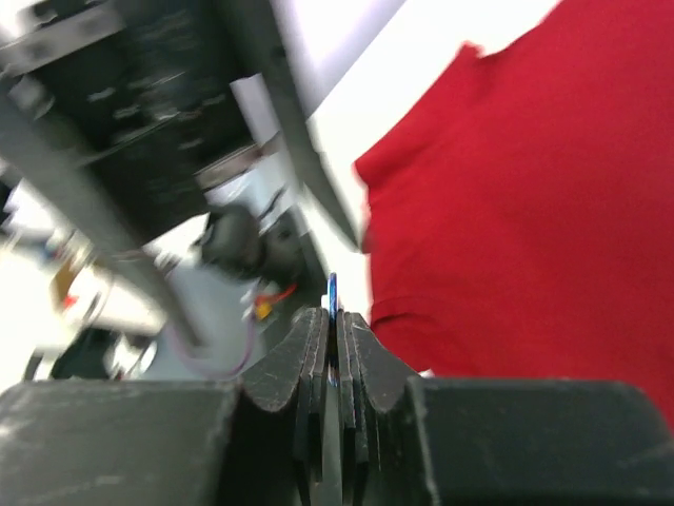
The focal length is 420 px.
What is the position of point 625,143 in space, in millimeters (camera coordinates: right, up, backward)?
(231, 86, -327)

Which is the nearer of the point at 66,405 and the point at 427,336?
the point at 66,405

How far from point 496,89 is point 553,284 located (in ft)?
0.723

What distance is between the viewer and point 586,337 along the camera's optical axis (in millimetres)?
301

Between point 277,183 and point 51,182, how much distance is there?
1.813 ft

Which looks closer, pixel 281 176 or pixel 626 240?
pixel 626 240

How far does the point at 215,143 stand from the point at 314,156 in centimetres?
5.9

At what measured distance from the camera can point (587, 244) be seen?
323mm

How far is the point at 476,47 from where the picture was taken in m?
0.449

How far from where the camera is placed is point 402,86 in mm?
547

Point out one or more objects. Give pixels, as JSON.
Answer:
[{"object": "brooch", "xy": [334, 287]}]

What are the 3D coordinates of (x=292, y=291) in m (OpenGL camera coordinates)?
(-0.058, -0.054, -0.563)

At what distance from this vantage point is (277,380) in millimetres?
83

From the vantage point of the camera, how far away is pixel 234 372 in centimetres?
60.0

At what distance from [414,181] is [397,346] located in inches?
7.30

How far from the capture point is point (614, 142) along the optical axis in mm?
332

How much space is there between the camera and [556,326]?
0.318 m

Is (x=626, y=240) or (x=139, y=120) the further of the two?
(x=626, y=240)
